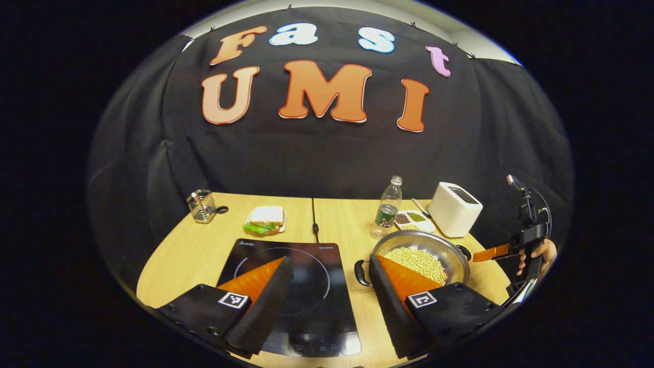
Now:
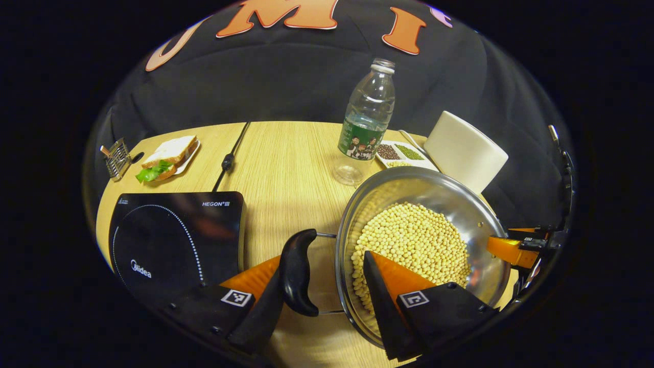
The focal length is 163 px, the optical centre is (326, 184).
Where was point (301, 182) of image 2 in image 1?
[356, 239]
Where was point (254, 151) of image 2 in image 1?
[324, 220]
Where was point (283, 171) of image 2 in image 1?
[345, 234]
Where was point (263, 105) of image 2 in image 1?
[321, 186]
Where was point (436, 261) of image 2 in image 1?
[425, 272]
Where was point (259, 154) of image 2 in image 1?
[329, 223]
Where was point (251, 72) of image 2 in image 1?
[313, 163]
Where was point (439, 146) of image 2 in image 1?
[437, 207]
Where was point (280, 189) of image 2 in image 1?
[346, 243]
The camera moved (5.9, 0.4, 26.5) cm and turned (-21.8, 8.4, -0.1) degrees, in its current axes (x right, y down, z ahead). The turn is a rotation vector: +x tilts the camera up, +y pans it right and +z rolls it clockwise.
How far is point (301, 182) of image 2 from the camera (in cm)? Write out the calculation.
In image 1: (356, 239)
Lens distortion: too large to triangulate
Depth ≈ 26.3 cm
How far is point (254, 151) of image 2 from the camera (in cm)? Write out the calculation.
In image 1: (324, 220)
Lens distortion: too large to triangulate
Depth ≈ 30.6 cm
